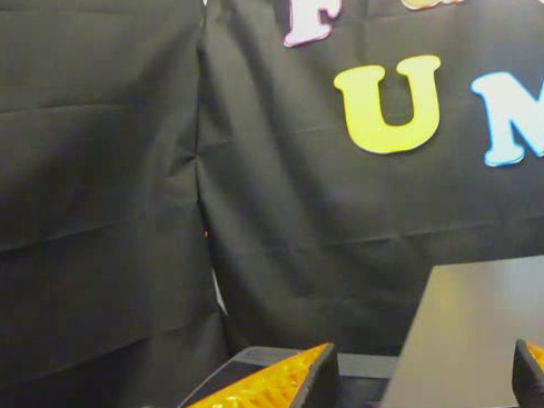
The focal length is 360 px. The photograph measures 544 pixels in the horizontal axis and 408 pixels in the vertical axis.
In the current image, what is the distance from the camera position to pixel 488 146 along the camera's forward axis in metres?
0.80

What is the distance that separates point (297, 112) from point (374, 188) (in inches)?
13.02

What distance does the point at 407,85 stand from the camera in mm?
914

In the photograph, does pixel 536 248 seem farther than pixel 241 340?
No

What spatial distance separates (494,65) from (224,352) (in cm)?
123.9

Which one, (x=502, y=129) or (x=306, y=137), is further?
(x=306, y=137)

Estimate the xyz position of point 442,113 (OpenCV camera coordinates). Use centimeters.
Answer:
(43.5, -28.3, 86.6)

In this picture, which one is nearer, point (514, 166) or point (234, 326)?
point (514, 166)

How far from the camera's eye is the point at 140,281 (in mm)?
923

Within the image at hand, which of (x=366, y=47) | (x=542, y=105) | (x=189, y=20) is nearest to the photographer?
(x=542, y=105)

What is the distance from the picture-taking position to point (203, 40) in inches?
45.46

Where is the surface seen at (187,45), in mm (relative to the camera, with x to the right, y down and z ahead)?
(-359, -612, 1167)

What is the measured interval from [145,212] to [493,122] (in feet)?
3.21

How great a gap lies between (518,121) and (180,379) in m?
1.22

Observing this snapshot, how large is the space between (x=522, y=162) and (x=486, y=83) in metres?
0.27

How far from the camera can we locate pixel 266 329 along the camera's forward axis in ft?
3.38

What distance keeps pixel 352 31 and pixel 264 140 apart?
0.46m

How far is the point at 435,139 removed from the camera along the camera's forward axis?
34.62 inches

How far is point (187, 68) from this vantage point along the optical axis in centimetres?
116.7

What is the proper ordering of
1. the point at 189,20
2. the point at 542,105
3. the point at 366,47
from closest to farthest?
the point at 542,105
the point at 366,47
the point at 189,20

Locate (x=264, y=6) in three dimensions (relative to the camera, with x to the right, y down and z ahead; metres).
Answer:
(-0.107, -0.767, 1.112)

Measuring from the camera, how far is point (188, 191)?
3.622ft

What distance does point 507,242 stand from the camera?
77.5 centimetres
